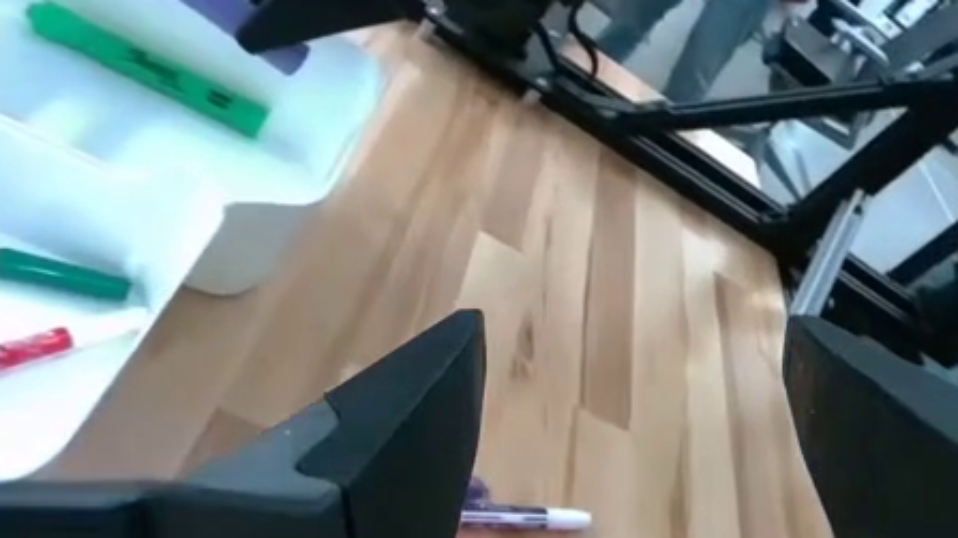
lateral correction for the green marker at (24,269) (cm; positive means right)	-23.3
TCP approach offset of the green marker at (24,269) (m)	0.154
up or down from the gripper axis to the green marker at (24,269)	down
